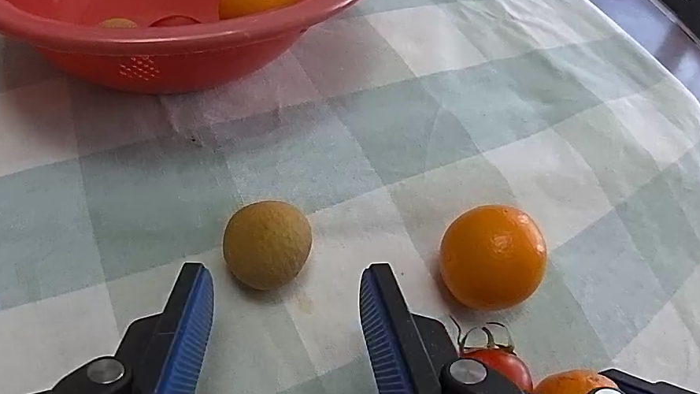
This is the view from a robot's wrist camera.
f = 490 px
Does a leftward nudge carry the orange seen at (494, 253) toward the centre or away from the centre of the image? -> toward the centre
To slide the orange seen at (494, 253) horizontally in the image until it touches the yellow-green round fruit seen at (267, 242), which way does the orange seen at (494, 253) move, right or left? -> left
